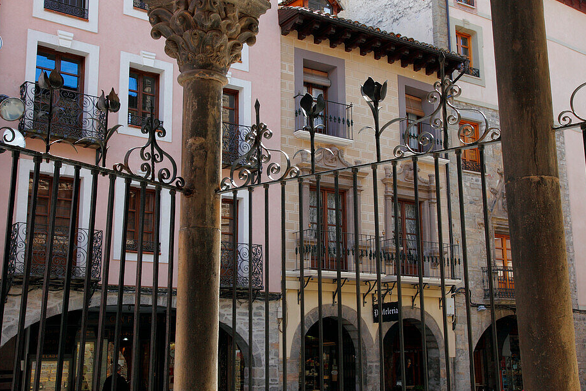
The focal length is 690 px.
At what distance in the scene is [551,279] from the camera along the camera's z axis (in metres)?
2.96

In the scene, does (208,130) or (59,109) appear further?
(59,109)

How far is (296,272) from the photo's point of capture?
16943mm

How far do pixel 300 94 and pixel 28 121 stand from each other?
21.2 ft

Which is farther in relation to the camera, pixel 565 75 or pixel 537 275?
pixel 565 75

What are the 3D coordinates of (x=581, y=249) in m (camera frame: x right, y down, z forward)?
(9.19, 1.71, 21.54)

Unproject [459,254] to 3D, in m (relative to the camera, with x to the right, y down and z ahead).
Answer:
(4.80, 1.71, 19.54)

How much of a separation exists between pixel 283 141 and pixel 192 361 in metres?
13.8

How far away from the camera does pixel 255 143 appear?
409cm

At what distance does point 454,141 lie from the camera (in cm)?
2049

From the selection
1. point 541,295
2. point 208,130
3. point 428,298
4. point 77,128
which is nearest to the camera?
point 541,295

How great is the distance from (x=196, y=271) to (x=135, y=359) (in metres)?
0.61

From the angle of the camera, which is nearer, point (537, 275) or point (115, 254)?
point (537, 275)

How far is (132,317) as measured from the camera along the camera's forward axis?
16.6 metres

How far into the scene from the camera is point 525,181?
3.07 metres

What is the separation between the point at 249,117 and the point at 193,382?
525 inches

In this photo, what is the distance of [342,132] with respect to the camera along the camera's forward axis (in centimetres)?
1867

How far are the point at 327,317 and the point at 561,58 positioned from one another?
41.1ft

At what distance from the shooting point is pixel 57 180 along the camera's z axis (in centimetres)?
370

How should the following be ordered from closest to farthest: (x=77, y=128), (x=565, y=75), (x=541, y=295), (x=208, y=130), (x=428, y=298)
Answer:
(x=541, y=295)
(x=208, y=130)
(x=77, y=128)
(x=428, y=298)
(x=565, y=75)

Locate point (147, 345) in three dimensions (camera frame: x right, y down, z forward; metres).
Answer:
(-3.66, 3.79, 17.41)

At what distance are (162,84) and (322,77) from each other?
4936 millimetres

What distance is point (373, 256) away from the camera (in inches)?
705
